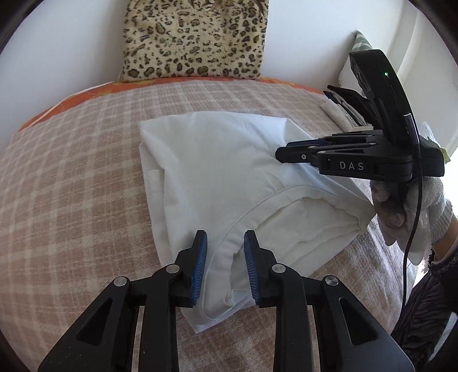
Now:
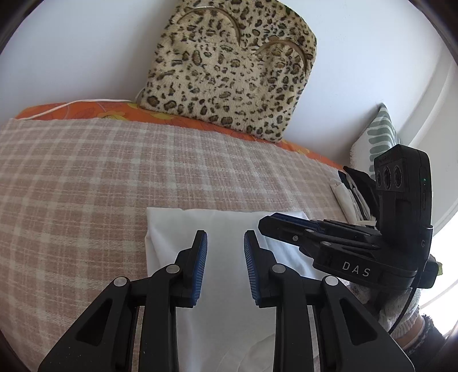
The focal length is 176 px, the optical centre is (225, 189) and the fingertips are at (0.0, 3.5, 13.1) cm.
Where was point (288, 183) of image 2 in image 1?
[271, 103]
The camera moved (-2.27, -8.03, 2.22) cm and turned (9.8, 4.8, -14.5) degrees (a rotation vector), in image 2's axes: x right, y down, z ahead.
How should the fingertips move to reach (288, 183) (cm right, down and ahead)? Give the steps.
Same point in image 1: (271, 103)
Lens distortion: too large to triangulate
Depth by eye ≈ 32.6 cm
Right of the camera ≈ 12.1 cm
Down from the camera ≈ -1.1 cm
Offset = (right, down, depth) − fingertips = (12.1, -1.1, 32.6) − (0.0, 3.5, 13.1) = (12.1, -4.6, 19.5) cm
Between the fingers? no
